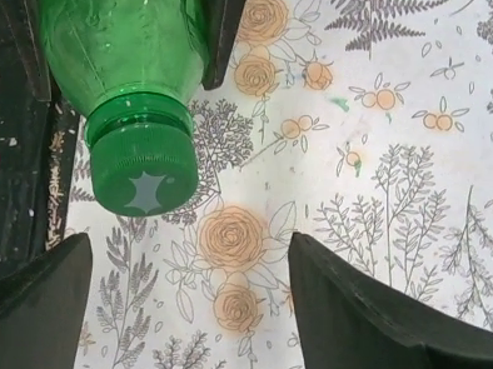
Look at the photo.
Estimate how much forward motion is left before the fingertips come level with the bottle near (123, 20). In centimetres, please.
5.0 centimetres
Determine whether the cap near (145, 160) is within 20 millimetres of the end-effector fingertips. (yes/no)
No
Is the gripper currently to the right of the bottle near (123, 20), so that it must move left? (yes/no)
Yes
